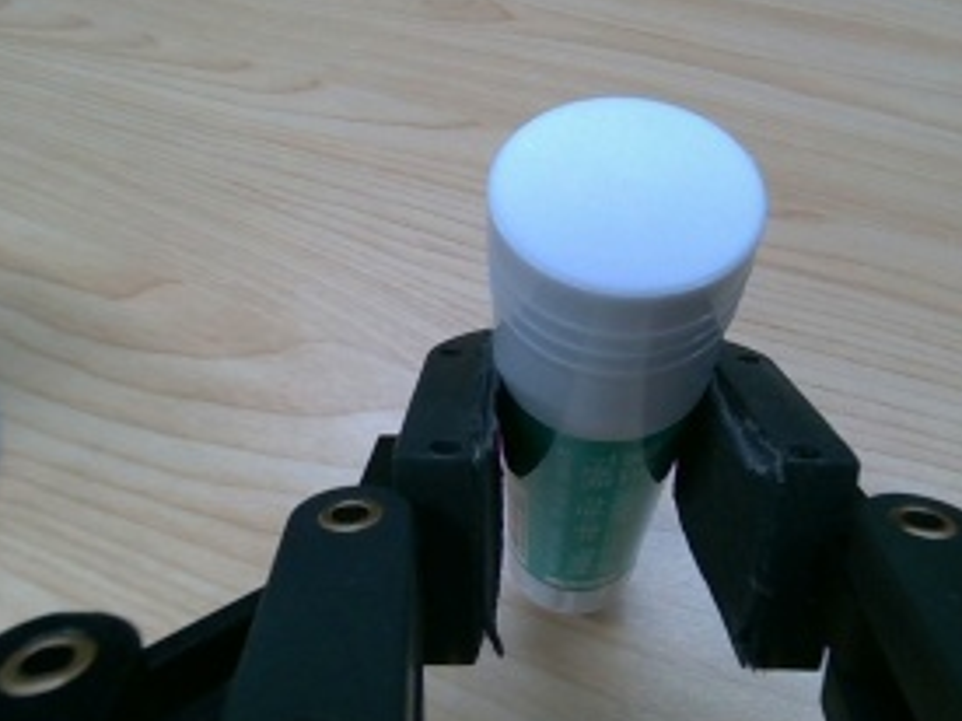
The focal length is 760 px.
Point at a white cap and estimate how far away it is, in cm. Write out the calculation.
Pixel: (627, 187)
Endpoints: (627, 99), (627, 439)
Size in the image = 439 − 99 = 340 px
Physical size ≈ 3.6 cm
Distance = focal length × physical size / size in the image = 760 × 3.6 / 340 = 8.0 cm
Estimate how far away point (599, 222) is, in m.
0.071
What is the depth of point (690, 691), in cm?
14.7
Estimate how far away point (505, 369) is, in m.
0.088
